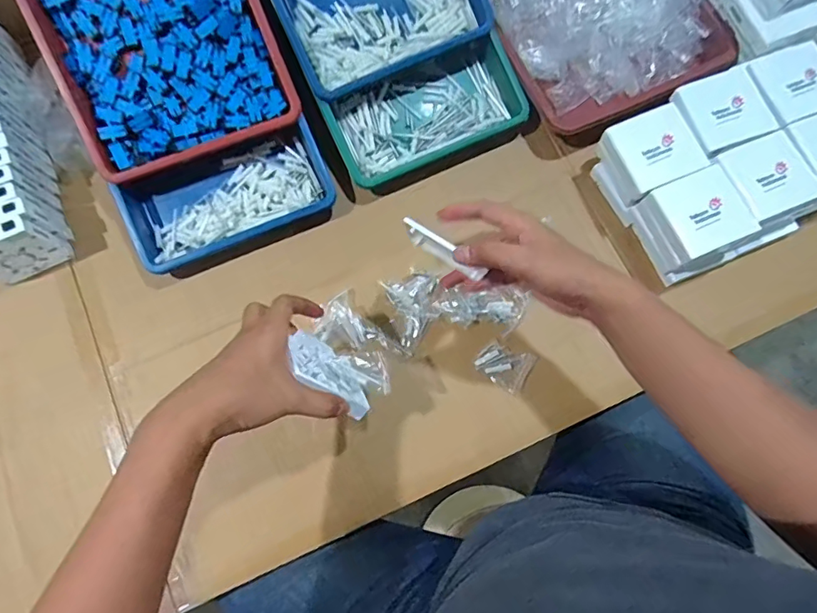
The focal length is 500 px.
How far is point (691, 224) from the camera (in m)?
0.521
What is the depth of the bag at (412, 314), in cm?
57.7
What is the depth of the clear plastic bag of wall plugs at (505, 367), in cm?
57.2
